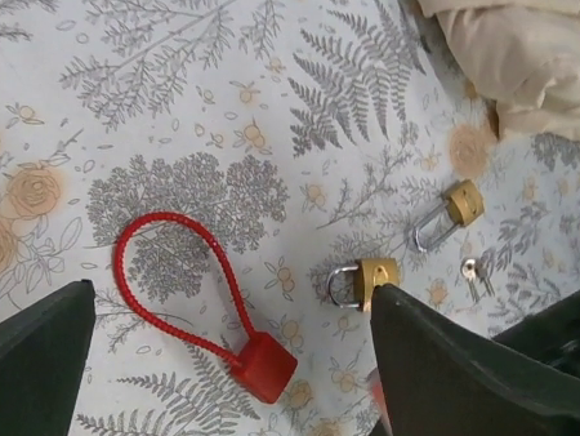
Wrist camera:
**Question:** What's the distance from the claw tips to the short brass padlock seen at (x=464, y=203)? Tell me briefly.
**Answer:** Roughly 33.3 cm.

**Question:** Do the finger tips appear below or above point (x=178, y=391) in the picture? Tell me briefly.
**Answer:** In the picture, the finger tips are above point (x=178, y=391).

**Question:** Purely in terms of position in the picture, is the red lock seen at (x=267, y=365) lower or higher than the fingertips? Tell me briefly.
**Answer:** In the picture, the red lock seen at (x=267, y=365) appears lower than the fingertips.

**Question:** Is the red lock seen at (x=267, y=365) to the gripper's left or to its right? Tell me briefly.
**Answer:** Right!

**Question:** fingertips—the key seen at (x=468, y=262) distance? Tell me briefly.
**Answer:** 34.6 cm away.

